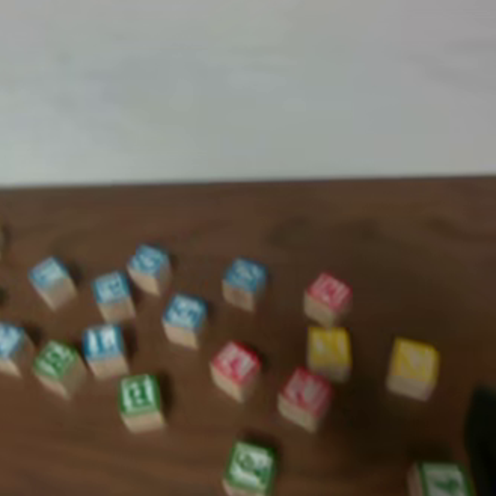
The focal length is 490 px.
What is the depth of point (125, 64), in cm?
48.7
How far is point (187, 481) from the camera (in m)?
0.37
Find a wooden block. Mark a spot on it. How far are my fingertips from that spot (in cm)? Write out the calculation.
Where the fingertips would meet: at (202, 437), depth ≈ 9.5 cm
Wooden block: at (413, 365), depth ≈ 38.0 cm
Ahead = object depth - fingertip depth = 38.0 - 9.5 = 28.5 cm
Right of the fingertips ≈ 16.4 cm
Down from the fingertips ≈ 4.9 cm
Distance = sqrt(ahead^2 + right^2 + down^2) = sqrt(28.5^2 + 16.4^2 + 4.9^2) = 33.2 cm
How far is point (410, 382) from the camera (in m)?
0.38
